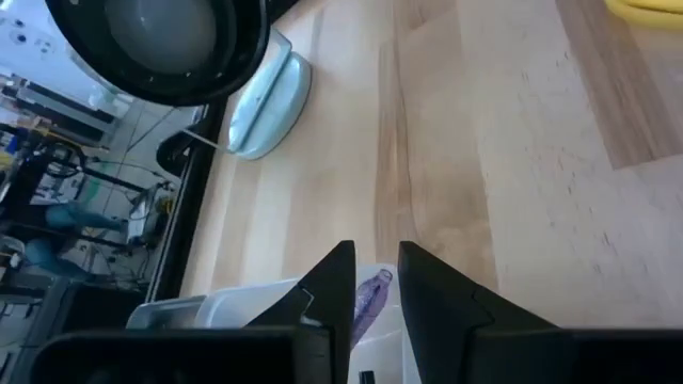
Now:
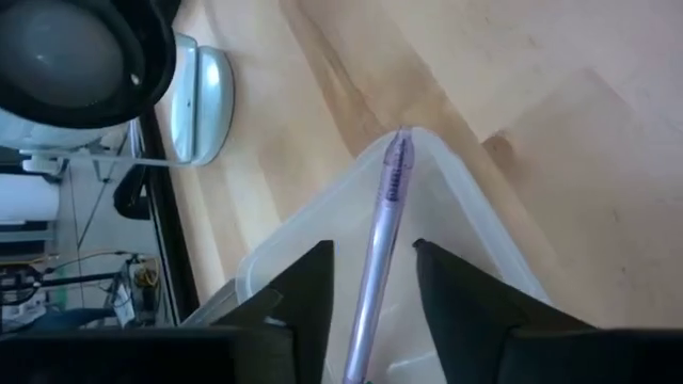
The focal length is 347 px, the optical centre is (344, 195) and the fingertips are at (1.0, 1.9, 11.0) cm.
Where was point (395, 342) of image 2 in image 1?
out of view
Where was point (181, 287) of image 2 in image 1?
[175, 254]
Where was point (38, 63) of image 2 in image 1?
[139, 24]
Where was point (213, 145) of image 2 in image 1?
[263, 146]
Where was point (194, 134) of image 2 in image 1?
[250, 129]
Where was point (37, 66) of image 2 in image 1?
[137, 27]
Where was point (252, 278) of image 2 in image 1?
[216, 312]
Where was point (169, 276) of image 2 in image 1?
[169, 240]
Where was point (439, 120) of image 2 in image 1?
[473, 256]
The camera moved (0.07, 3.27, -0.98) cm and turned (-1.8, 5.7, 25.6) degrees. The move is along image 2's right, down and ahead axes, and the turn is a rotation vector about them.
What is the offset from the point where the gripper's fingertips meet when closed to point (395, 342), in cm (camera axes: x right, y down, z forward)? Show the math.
In image 1: out of view, so can't triangulate
Estimated depth ≈ 16.1 cm
Right of the camera = (x - centre x) · depth / focal length = (395 - 344) · 16.1 / 347 = 2.4 cm
Down from the camera = (y - centre y) · depth / focal length = (342 - 195) · 16.1 / 347 = 6.8 cm
From the fingertips = (right, down, depth) - fingertips = (2.4, 6.8, 16.1) - (1.0, 1.9, 11.0) = (1.4, 4.9, 5.1) cm
Between the fingers? no
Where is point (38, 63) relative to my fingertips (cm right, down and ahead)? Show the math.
In image 1: (139, 24)
Lens distortion: small
With the camera's turn undone = (139, 24) rotated by (1.8, -5.7, -25.6) degrees = (24, 120)
Parallax in y = 120 - 63 = 57 px
Pixels from centre = 120 - 195 = -75 px
Depth = (focal length · move down - pixels from centre · move ahead) / parallax = (347 · 3.27 - (-75) · (-0.98)) / 57 = (1134.69 - 73.5) / 57 = 1061.19 / 57 = 18.6 cm
Right of the camera ≈ -16.6 cm
Down from the camera ≈ -7.2 cm
From the fingertips = (right, down, depth) - fingertips = (-16.6, -7.2, 18.6) - (1.0, 1.9, 11.0) = (-17.6, -9.1, 7.6) cm
Between the fingers? no
